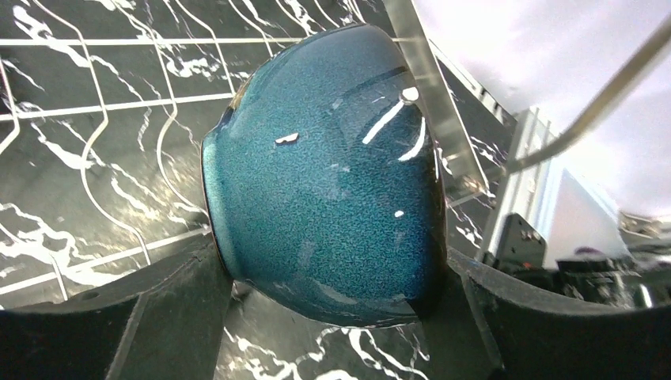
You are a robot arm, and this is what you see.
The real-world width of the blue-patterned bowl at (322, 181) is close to 6.7 centimetres.
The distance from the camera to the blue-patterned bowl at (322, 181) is 9.0 centimetres.
